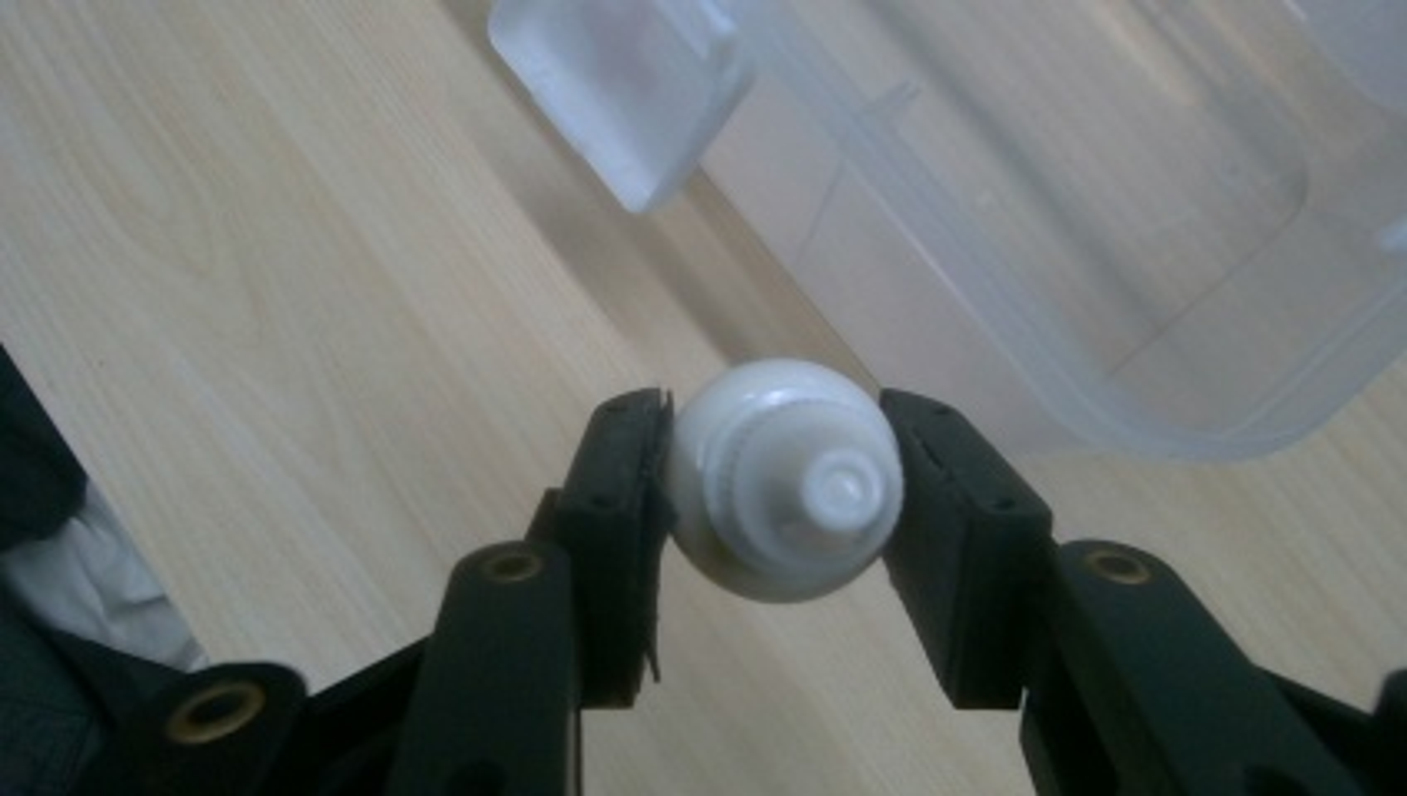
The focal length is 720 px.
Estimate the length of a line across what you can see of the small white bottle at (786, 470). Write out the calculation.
Real span ~ 2.9 cm
Edge pixels: (786, 359), (786, 601)
Apparent span = 601 - 359 = 242 px
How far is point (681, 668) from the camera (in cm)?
22.2
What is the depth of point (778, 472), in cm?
7.8
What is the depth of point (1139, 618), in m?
0.06
